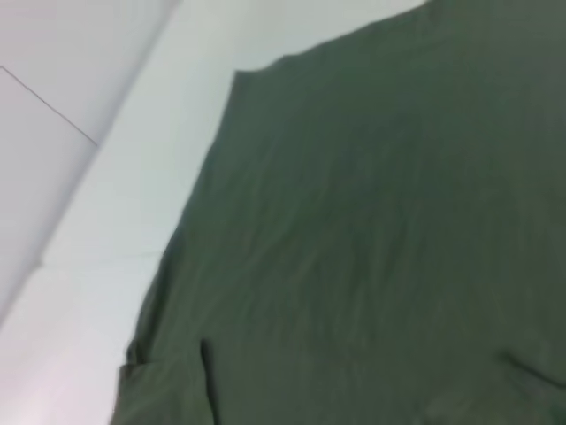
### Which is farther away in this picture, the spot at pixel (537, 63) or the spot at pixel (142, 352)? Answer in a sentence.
The more distant is the spot at pixel (142, 352).

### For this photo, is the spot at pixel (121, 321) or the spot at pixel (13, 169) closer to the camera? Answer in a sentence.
The spot at pixel (121, 321) sits closer.

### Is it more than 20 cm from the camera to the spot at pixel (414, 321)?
yes

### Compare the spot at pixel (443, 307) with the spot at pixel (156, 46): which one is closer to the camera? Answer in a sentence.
The spot at pixel (443, 307) is closest.

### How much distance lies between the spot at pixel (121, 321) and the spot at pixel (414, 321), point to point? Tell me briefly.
Best guess: 34.5 cm.

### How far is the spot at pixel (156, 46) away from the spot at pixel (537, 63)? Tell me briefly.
About 75.9 cm, straight-line.

